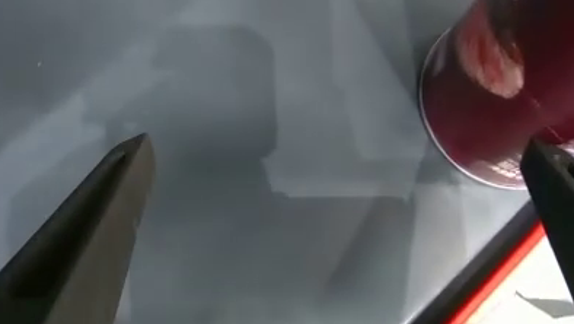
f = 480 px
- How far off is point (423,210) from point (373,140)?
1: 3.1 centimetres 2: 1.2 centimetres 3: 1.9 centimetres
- 1: 3.1 centimetres
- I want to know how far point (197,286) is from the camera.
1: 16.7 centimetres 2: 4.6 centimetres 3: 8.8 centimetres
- 1: 16.7 centimetres
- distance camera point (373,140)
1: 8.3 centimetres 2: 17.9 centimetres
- 2: 17.9 centimetres
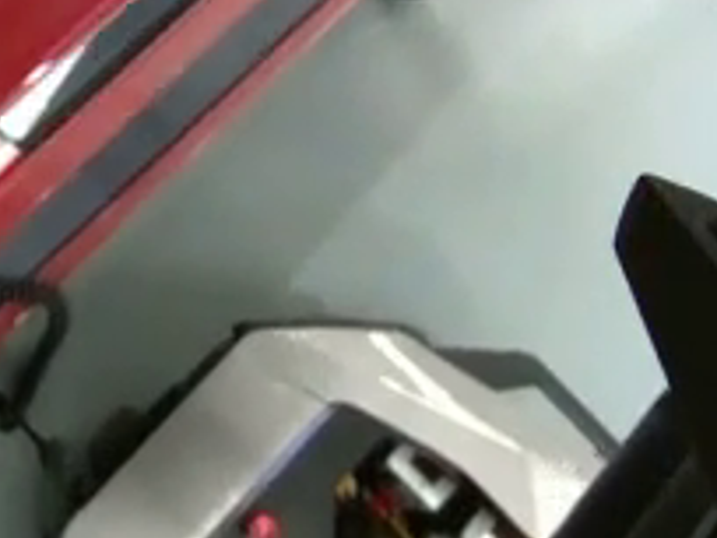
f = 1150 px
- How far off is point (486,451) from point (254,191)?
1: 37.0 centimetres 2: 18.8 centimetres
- 1: 37.0 centimetres
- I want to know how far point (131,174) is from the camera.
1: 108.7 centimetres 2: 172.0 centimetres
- 1: 108.7 centimetres
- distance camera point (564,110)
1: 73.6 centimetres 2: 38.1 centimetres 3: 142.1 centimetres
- 3: 142.1 centimetres
